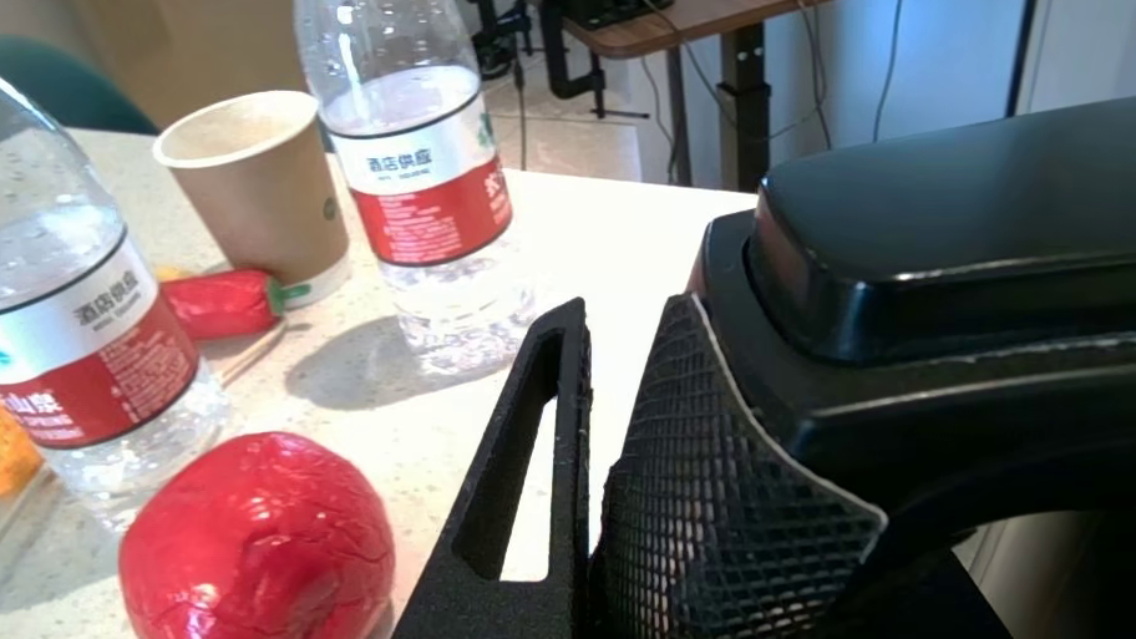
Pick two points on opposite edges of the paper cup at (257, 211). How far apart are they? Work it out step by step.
True span ≈ 11.5 cm
Edges: (225, 101), (287, 309)
Span in pixels = √((287 − 225)² + (309 − 101)²) = 217 px
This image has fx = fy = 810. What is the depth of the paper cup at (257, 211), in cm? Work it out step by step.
Distance from the camera = focal length × true span / span in pixels = 810 × 11.5 / 217 = 42.9 cm
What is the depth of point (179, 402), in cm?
29.2
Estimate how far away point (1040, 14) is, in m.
1.253
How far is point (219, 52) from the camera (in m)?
2.242
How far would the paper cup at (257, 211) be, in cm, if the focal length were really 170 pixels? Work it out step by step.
Distance from the camera = focal length × true span / span in pixels = 170 × 11.5 / 217 = 9.0 cm
